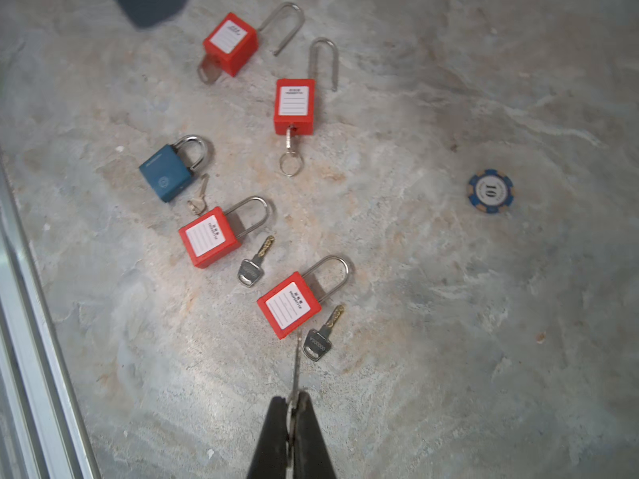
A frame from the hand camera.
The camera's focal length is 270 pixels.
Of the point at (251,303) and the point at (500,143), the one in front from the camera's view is the point at (251,303).
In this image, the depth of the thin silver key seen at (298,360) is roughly 9.3 inches.
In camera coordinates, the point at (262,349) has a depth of 9.5 inches.
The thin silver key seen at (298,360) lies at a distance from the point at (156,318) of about 5.6 inches.
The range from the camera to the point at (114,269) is 9.8 inches.
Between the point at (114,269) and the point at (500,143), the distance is 15.8 inches.
